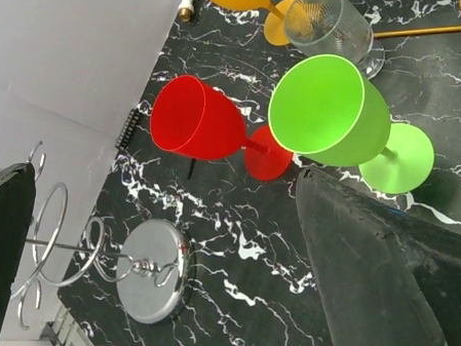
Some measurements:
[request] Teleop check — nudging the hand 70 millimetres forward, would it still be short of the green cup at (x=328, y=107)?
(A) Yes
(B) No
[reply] (A)
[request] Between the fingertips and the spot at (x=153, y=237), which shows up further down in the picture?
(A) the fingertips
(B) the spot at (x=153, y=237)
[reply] (B)
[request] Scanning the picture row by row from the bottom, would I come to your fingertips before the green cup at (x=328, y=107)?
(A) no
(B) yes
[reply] (B)
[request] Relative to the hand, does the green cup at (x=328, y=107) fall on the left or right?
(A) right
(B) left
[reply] (A)
